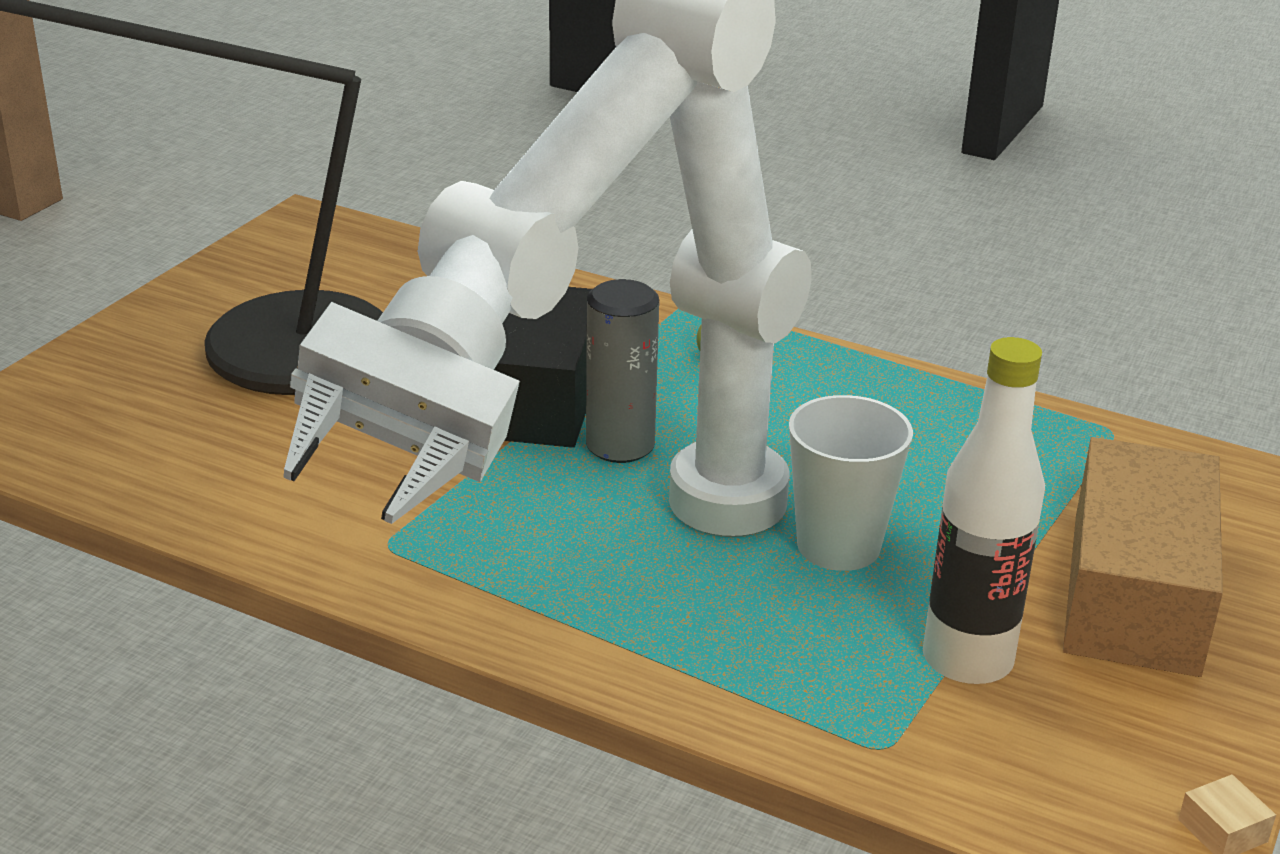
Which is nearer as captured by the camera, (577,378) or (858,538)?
(858,538)

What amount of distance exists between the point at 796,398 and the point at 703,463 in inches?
7.56

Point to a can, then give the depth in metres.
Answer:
(621, 370), 1.295 metres

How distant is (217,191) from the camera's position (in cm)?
378.8

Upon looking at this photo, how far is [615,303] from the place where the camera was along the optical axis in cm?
127.8

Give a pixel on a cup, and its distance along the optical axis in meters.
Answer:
[843, 487], 1.187 meters

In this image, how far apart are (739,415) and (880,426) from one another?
0.10 m

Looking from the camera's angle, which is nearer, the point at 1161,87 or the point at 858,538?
the point at 858,538

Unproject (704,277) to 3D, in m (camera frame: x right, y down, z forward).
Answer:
(0.043, -0.100, 1.177)

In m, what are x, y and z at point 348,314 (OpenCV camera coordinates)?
(-0.162, -0.062, 0.980)

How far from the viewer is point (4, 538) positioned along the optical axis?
272.4cm

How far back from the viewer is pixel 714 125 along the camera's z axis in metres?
1.07

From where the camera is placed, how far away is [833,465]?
3.862 ft

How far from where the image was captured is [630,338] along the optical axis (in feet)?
4.21

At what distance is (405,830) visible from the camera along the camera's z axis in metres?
2.22

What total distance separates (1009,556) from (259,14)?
4.02 metres

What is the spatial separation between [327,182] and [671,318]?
1.066 feet

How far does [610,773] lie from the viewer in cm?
231.8

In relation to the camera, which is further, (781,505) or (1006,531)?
(781,505)
